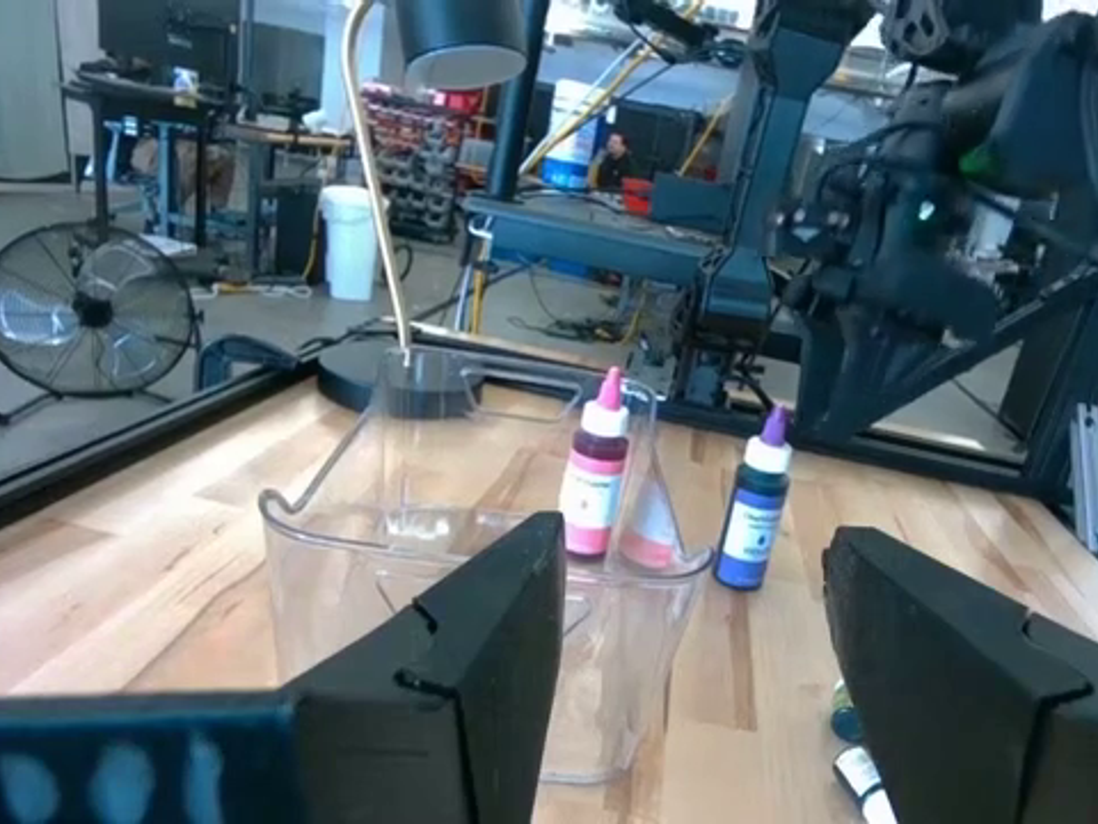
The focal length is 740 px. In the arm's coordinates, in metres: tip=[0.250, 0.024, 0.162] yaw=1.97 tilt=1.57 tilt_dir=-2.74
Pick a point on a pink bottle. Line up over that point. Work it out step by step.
Pink bottle: pixel (593, 468)
Where the gripper would land: below the picture
Gap right in the picture ≈ -0.012 m
Gap up in the picture ≈ 0.303 m
Picture right, in the arm's axes = (cos(yaw), sin(yaw)) = (cos(1.97), sin(1.97)) = (-0.389, 0.921)
Picture up, in the arm's axes = (-sin(yaw), cos(yaw)) = (-0.921, -0.389)
Move = gap right × picture right + gap up × picture up = -0.012 × (-0.389, 0.921) + 0.303 × (-0.921, -0.389) = (-0.274, -0.129) m
New position = tip + move = (0.250, 0.024) + (-0.274, -0.129) = (-0.024, -0.105) m
Length of the move = √((-0.274)² + (-0.129)²) = 0.303 m
Lined up before the move (within 0.02 m)? 0.303 ≥ 0.02, so no
